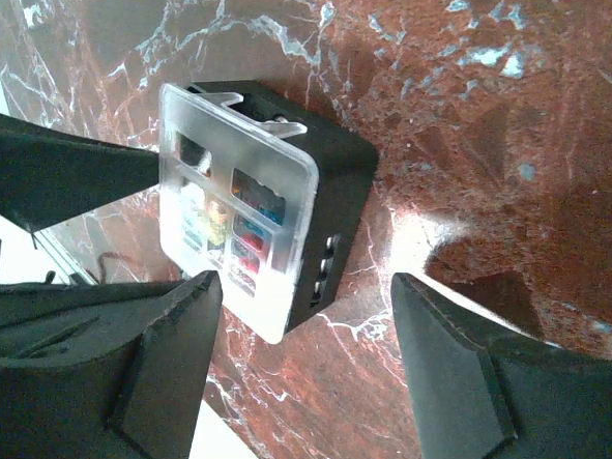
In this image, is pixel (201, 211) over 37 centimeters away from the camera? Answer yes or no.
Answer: No
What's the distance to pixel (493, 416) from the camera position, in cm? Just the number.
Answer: 6.6
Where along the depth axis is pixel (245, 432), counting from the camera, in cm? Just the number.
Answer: 31.4
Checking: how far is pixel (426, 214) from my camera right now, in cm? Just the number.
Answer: 14.7
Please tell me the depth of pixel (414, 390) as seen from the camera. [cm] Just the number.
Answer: 11.6
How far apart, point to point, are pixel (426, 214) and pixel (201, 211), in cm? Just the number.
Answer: 9.2
